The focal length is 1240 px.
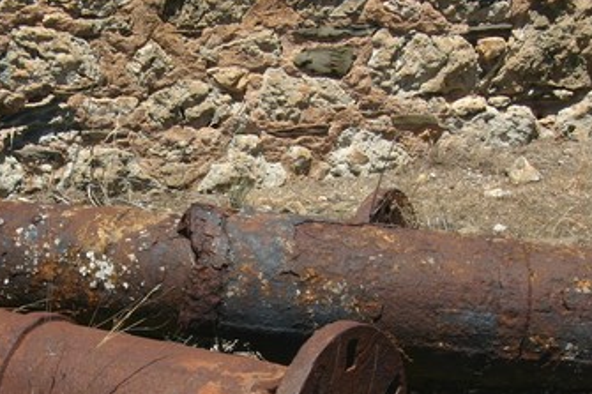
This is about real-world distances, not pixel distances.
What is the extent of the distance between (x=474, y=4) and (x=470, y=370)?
108 inches

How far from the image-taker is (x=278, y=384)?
10.9 feet

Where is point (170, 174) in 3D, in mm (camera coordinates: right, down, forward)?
(-625, -114, 6184)

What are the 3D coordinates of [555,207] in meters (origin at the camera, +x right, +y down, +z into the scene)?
(1.20, 0.05, 5.89)

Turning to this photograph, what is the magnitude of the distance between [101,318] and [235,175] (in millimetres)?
2046

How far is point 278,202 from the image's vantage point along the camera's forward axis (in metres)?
6.08

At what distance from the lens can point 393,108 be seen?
6.37m

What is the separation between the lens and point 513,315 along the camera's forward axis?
4.04m

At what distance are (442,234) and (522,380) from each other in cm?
56

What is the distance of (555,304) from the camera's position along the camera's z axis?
4072 millimetres

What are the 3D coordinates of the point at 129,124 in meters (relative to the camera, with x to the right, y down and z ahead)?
(-0.81, -0.35, 6.07)

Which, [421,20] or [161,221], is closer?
[161,221]

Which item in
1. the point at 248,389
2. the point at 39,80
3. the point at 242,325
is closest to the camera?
the point at 248,389

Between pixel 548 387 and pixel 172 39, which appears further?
pixel 172 39

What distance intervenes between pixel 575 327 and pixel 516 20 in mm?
2727

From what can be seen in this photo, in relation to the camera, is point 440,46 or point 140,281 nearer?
point 140,281

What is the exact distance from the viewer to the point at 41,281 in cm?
434

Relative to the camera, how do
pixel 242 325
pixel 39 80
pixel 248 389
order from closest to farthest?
pixel 248 389, pixel 242 325, pixel 39 80

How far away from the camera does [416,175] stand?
6.29m

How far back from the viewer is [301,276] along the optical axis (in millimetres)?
4056

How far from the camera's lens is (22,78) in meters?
5.87

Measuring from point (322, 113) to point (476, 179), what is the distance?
32.5 inches

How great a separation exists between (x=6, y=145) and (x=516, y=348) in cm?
292
